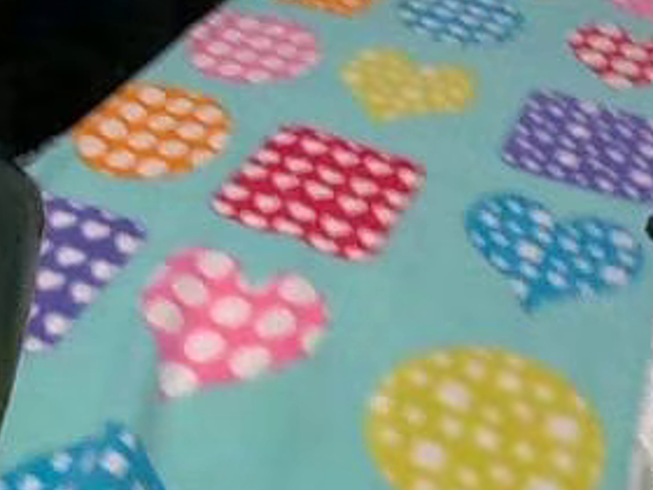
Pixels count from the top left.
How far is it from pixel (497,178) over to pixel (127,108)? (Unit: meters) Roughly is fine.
About 0.32 meters.
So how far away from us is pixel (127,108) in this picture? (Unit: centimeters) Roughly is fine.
About 82 centimeters.
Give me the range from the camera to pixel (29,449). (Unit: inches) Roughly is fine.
About 21 inches.
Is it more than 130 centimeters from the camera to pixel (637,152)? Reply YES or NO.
NO.
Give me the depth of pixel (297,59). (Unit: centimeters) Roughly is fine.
About 90 centimeters.
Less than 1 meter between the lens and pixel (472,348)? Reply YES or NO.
YES.
